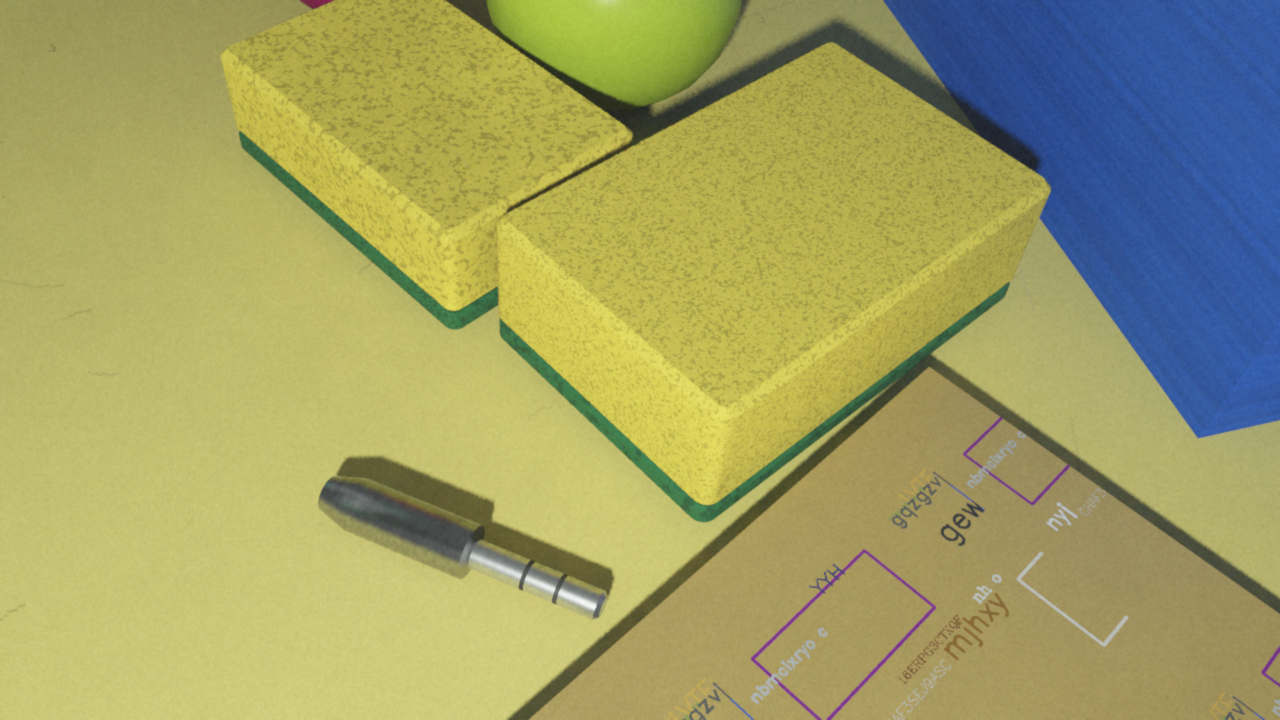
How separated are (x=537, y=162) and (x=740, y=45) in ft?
0.396

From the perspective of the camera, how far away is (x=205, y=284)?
0.301 m

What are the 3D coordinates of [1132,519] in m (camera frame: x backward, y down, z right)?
(-0.263, 0.035, 0.108)

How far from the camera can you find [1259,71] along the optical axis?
0.828 feet

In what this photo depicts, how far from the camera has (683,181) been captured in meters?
0.279

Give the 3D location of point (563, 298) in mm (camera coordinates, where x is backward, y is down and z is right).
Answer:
(-260, -13, -17)

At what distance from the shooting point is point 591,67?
32.0 cm

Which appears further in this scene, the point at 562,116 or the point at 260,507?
the point at 562,116

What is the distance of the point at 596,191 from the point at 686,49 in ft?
0.227

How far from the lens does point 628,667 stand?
232mm

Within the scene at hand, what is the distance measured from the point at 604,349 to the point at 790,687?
79mm

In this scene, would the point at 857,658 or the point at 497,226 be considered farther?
the point at 497,226

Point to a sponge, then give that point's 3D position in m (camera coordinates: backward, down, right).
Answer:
(412, 136), at (-0.293, -0.054, -0.055)

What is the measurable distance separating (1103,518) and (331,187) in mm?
199

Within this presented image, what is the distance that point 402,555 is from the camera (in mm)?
255

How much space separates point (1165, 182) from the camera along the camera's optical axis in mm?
286

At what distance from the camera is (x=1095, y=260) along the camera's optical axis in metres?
0.318

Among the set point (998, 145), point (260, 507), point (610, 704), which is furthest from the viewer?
point (998, 145)
